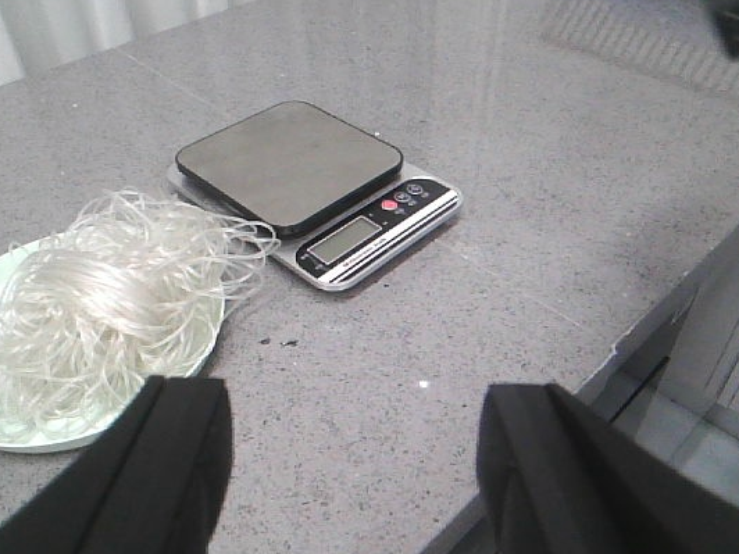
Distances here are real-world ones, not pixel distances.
Euclidean distance the point at (x=192, y=524) to the point at (x=347, y=432) - 30.1cm
measured depth of the point at (x=347, y=432) - 38.4cm
distance the point at (x=477, y=304) to the point at (x=416, y=213) - 8.6cm
camera depth of the point at (x=416, y=213) - 49.7cm
